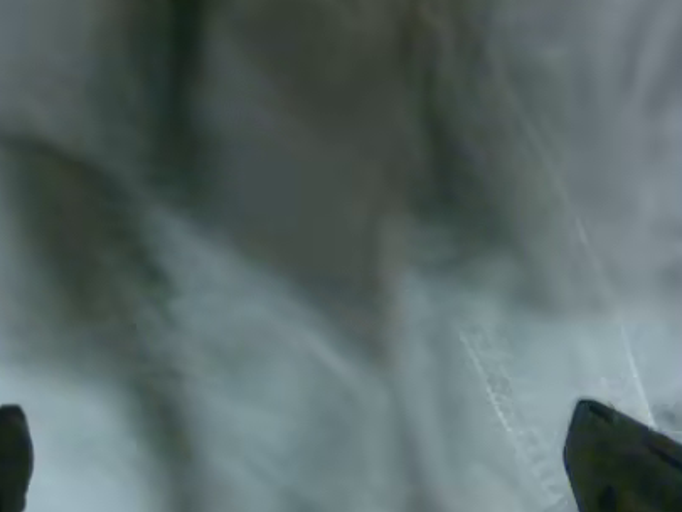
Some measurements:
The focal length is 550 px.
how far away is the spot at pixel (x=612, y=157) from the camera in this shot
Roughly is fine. ~17 cm
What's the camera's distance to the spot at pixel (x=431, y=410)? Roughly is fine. ~17 cm
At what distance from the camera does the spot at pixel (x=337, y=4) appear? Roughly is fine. ~16 cm
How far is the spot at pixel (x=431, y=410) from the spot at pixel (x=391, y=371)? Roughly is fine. ~2 cm
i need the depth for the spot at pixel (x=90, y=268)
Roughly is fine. ~16 cm
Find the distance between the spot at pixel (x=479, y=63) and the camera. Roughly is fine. ~16 cm
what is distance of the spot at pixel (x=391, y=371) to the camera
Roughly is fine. ~17 cm
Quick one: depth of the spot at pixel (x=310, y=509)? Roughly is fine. ~17 cm
